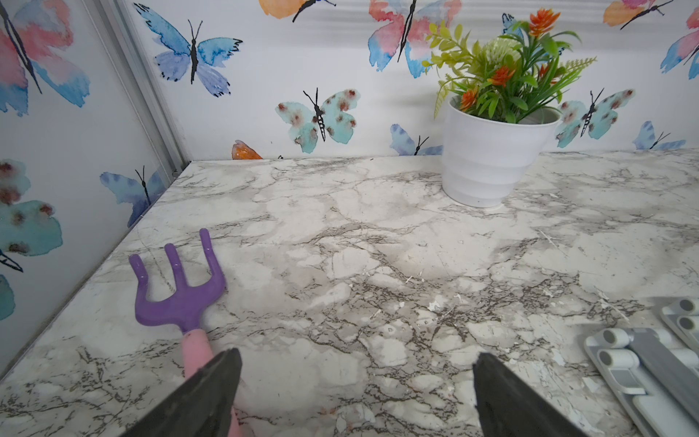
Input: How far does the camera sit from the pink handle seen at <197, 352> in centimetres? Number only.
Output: 18.7
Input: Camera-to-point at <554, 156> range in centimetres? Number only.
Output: 48.0
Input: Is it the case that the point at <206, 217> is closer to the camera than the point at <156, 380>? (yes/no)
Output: No.
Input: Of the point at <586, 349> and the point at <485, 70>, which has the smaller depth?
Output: point at <586, 349>
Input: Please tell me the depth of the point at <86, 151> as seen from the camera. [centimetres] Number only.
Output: 34.4
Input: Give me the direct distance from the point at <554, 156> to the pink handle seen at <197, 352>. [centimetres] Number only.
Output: 62.9
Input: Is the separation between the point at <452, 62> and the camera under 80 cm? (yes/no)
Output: Yes.
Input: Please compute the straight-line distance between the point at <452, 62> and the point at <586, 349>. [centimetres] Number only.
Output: 33.4
